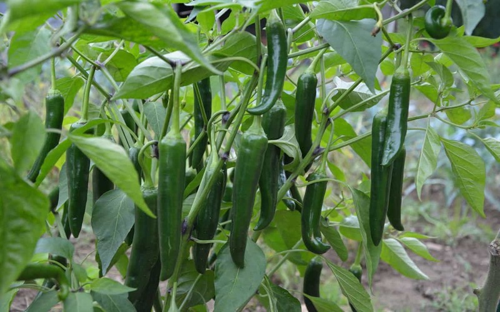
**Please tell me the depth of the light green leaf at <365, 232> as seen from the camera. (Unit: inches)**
30.1in

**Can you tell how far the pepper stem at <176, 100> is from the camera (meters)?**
0.633m

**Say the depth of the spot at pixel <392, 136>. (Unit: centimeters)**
69.5cm

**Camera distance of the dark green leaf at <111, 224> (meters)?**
0.731m

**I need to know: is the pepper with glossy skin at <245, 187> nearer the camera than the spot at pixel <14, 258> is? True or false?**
false

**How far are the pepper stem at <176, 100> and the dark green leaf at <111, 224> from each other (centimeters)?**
15.9cm

